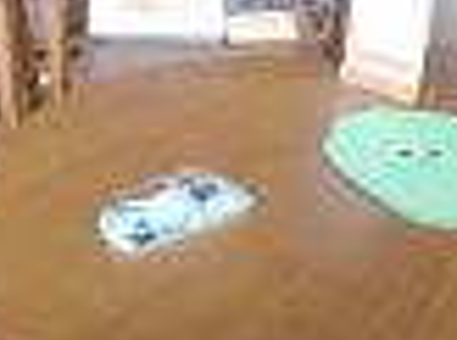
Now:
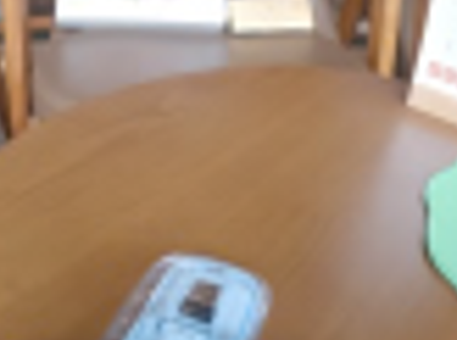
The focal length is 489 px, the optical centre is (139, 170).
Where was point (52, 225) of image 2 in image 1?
[88, 135]
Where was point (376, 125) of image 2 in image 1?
[309, 90]
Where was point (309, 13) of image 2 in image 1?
[293, 27]
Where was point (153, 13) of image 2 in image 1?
[166, 29]
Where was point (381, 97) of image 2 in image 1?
[320, 75]
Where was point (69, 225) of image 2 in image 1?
[98, 135]
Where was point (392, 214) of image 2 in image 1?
[305, 135]
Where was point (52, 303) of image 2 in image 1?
[87, 167]
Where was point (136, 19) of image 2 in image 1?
[152, 33]
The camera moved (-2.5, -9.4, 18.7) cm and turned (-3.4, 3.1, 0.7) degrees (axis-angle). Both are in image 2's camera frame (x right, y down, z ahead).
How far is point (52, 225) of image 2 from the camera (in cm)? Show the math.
Match in image 1: (88, 135)
Lens distortion: small
Without the rotation = (88, 135) rotated by (3.4, -3.1, -0.7) degrees = (60, 106)
Parallax in y = 106 - 225 = -119 px
Pixels from centre = 106 - 170 = -64 px
Depth = (focal length * move down - pixels from centre * move ahead) / parallax = (489 * (-9.4) - (-64) * 18.7) / (-119) = (-4596.6 - (-1196.8)) / (-119) = -3399.8 / (-119) = 28.6 cm
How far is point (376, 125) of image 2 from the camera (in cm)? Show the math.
Match in image 1: (309, 90)
Lens distortion: too large to triangulate
Depth by eye ≈ 37.7 cm
